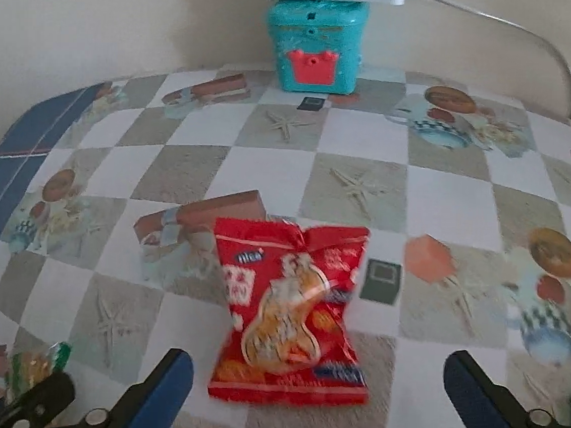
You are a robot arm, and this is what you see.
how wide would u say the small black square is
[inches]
0.8 in
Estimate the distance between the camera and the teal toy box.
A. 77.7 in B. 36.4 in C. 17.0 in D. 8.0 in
D.
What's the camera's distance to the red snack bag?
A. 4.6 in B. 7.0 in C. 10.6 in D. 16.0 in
A.
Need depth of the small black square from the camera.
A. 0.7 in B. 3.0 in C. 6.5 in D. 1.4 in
C.
